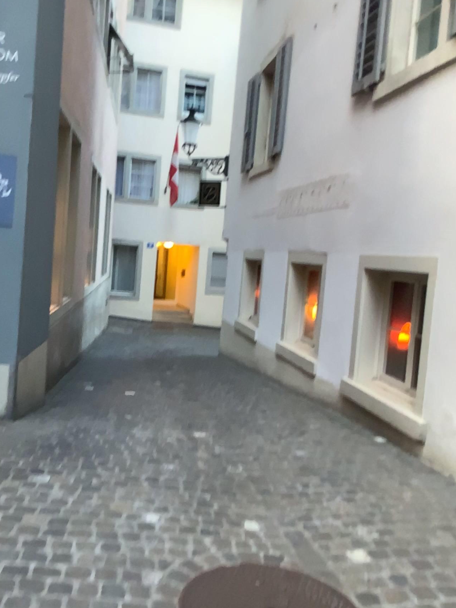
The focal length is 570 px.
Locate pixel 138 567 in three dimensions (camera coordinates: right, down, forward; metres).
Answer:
(-0.36, 1.04, 2.26)

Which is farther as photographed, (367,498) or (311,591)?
(367,498)

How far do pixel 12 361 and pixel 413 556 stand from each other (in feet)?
9.37

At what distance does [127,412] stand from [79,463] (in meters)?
1.31

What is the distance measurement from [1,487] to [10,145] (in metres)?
2.39

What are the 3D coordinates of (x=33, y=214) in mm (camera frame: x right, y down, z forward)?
(-1432, -657, 4130)

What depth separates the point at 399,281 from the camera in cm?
485

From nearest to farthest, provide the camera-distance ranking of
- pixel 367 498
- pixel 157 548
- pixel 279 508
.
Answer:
pixel 157 548 < pixel 279 508 < pixel 367 498

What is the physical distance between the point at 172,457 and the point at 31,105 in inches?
104

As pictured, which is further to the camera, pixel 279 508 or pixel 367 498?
pixel 367 498

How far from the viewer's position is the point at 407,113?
454 centimetres

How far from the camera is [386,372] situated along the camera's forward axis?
5.03 m

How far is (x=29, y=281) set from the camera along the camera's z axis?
13.5 ft

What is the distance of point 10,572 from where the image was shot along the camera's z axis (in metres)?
2.10

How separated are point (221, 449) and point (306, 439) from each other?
77 cm

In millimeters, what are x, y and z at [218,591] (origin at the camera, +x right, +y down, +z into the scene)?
(-37, 1093, 2190)

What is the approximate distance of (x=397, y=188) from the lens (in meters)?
4.65

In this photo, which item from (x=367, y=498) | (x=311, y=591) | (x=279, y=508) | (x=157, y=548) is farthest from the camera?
(x=367, y=498)

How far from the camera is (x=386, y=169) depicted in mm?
4849

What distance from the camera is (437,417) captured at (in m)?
4.01

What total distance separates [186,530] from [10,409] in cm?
198

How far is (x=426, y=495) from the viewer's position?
3307 mm
